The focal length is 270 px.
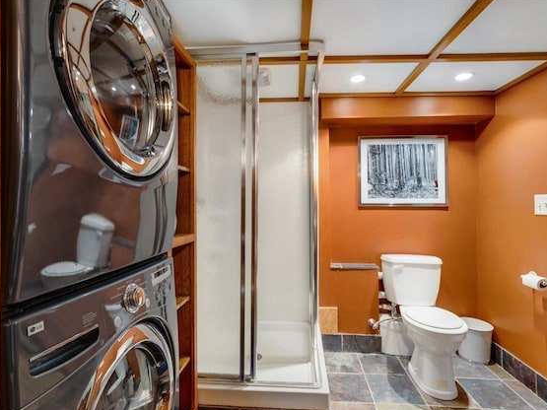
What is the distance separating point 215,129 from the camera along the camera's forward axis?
164 centimetres

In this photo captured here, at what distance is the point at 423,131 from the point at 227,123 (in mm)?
1847

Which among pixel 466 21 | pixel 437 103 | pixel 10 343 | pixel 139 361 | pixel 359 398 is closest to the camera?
pixel 10 343

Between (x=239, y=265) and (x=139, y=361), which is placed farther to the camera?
(x=239, y=265)

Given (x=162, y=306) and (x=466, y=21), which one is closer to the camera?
(x=162, y=306)

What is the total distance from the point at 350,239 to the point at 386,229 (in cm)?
34

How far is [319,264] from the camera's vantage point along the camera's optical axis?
95.6 inches

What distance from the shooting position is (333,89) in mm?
2193

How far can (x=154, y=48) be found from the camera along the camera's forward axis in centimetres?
94

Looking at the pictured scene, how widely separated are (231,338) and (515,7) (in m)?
2.22

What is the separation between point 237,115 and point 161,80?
2.24 feet

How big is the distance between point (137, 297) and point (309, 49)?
1.52 metres

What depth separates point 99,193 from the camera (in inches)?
25.0

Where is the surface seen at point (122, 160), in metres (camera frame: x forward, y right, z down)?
(0.71, -0.38, -0.11)

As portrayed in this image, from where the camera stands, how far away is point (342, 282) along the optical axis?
7.97 ft

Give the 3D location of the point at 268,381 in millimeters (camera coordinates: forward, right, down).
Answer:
(1529, -24, 995)

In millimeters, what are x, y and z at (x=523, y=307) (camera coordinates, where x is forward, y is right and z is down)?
(1891, 1822, 749)

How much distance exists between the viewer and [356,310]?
2401 millimetres

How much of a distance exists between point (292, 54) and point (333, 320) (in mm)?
2128

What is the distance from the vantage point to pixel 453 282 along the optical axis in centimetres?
240

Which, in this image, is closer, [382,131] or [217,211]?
[217,211]

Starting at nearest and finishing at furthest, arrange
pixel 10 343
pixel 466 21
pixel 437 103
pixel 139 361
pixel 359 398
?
pixel 10 343 < pixel 139 361 < pixel 466 21 < pixel 359 398 < pixel 437 103

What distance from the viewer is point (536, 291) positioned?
178 cm
